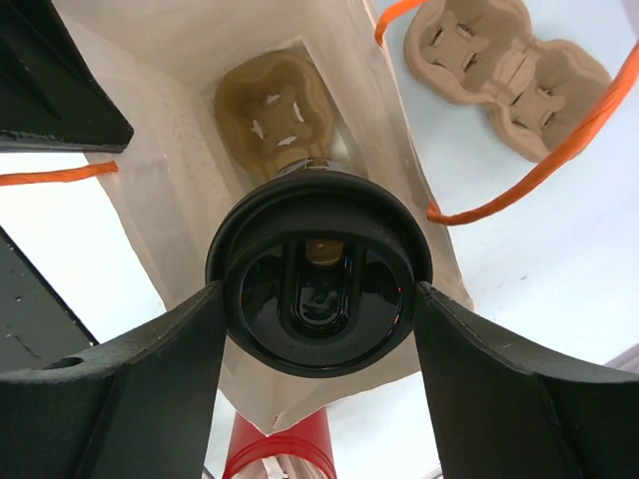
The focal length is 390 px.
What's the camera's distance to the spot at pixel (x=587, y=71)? Roughly 0.375 m.
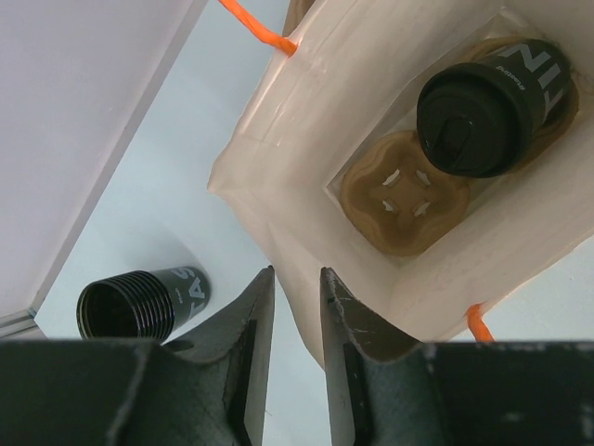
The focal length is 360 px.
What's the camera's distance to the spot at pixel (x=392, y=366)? Roughly 0.046 m.
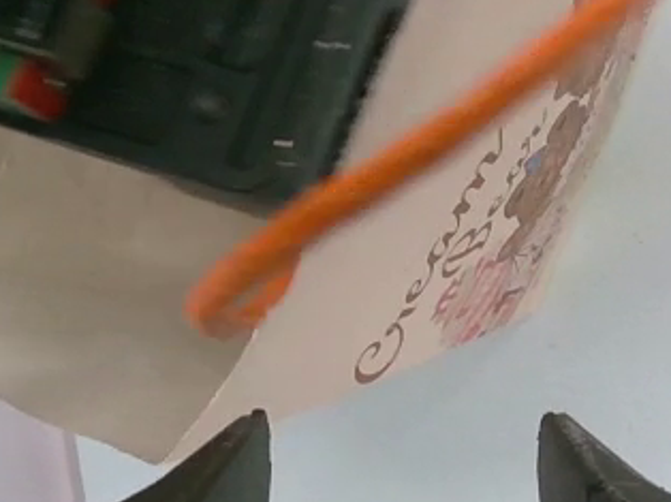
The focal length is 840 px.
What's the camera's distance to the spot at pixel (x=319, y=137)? Roughly 0.111 m.
